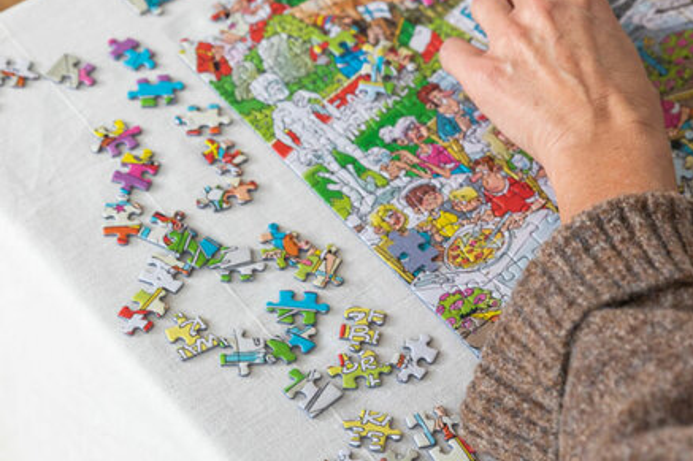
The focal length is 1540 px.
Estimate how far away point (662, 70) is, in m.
0.746
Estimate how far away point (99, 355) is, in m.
0.638
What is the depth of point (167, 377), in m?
0.623
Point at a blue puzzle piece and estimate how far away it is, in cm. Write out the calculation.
Position in the image: (297, 308)
Opposite edges: (267, 306), (329, 308)
Size in pixels = sqrt((329 - 267)**2 + (308 - 306)**2) = 62 px
True size ~ 2.6 cm
Depth = focal length * true size / size in pixels = 1540 * 2.6 / 62 = 64.6 cm
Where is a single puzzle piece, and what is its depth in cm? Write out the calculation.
Position in the image: (359, 369)
Opposite edges: (327, 371), (390, 369)
Size in pixels = sqrt((390 - 327)**2 + (371 - 369)**2) = 63 px
True size ~ 2.6 cm
Depth = focal length * true size / size in pixels = 1540 * 2.6 / 63 = 63.6 cm
